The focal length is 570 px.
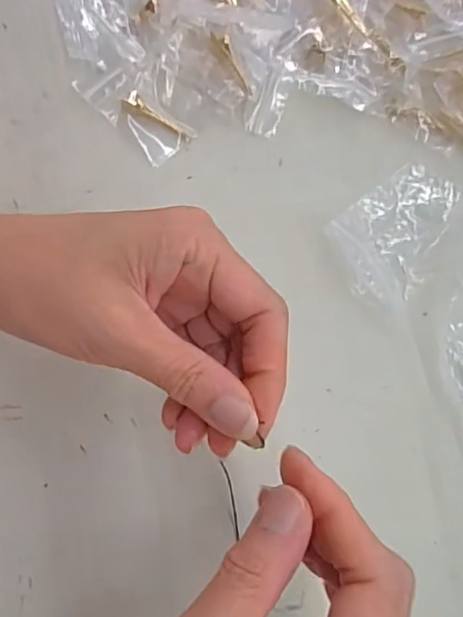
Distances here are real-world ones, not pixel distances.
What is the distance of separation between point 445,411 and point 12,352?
225mm

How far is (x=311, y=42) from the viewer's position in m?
0.358

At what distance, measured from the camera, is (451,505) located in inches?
11.47

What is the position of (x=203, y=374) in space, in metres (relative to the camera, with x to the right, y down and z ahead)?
(-0.010, 0.024, 0.200)

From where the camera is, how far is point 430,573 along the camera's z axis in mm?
279

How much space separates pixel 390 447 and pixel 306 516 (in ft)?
0.434

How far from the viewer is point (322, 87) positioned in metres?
0.351

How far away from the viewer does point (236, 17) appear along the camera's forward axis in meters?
0.347

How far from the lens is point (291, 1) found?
0.358 meters

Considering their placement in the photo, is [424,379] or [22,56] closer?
[424,379]

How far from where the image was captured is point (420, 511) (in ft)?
0.946

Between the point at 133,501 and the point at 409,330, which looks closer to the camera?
the point at 133,501

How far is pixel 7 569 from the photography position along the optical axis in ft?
0.820

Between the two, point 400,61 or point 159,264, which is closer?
point 159,264

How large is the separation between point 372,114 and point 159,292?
21.4 centimetres

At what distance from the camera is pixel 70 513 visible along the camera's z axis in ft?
0.860

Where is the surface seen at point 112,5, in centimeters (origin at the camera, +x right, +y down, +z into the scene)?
(-7.1, -17.7, 34.8)

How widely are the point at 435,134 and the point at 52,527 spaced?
1.007ft

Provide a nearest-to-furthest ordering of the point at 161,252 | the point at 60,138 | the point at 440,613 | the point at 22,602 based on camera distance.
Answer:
the point at 161,252, the point at 22,602, the point at 440,613, the point at 60,138

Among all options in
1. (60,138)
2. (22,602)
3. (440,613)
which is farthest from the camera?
(60,138)

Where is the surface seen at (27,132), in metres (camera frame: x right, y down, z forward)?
(-0.117, -0.099, 0.325)

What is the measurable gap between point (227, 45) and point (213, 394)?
229 millimetres

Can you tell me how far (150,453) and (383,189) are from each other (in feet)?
0.650
